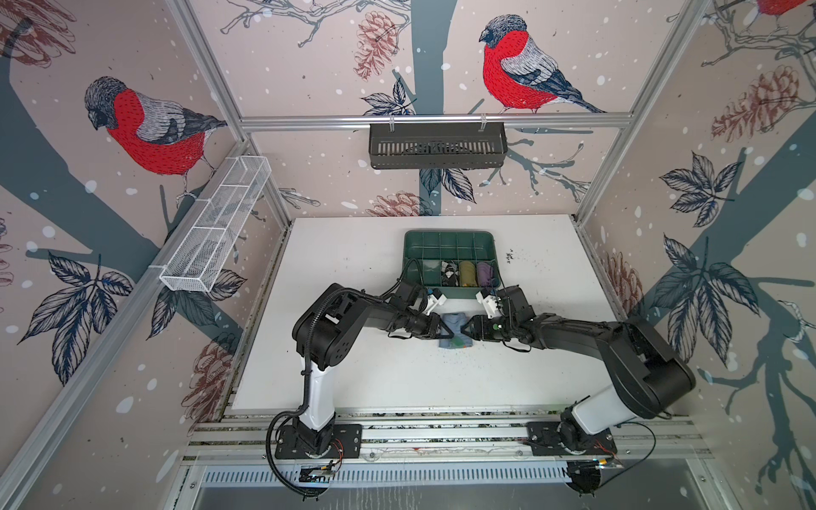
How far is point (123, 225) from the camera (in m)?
0.604
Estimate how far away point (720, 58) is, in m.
0.672
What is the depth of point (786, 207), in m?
0.548
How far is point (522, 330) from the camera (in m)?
0.704
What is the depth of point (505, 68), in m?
0.864
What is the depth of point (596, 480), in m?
0.703
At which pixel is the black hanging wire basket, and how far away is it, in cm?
(409, 145), 107.5 cm
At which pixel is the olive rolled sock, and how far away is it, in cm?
(468, 274), 98.6 cm
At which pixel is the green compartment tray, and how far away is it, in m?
(477, 246), 1.129 m
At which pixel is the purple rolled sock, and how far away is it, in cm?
(485, 270), 98.7 cm
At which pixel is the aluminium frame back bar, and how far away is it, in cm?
(606, 121), 93.6 cm
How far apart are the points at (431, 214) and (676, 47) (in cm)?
84.8
